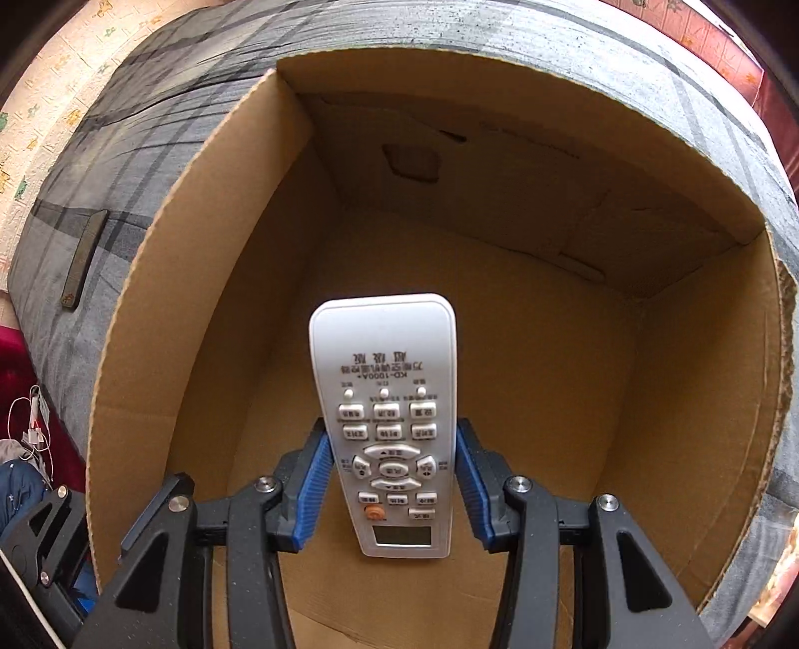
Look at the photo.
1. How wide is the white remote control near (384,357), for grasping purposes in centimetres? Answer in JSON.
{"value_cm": 4.5}
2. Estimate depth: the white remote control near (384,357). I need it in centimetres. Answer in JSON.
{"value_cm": 9.6}
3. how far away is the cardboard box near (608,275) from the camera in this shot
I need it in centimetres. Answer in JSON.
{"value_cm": 14.2}
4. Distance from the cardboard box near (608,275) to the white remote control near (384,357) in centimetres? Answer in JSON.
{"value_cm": 14.2}
